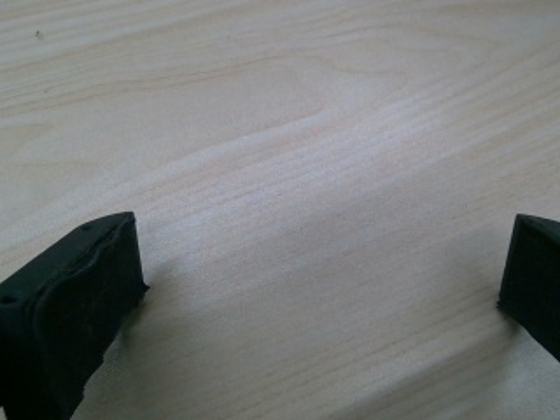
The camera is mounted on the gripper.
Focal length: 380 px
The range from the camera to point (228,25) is 14.1 centimeters.
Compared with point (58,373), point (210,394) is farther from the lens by 2.6 centimeters.
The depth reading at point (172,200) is 10.9 centimeters.
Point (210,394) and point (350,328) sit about 3.6 centimeters from each other.
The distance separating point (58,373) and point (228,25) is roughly 12.5 centimeters.
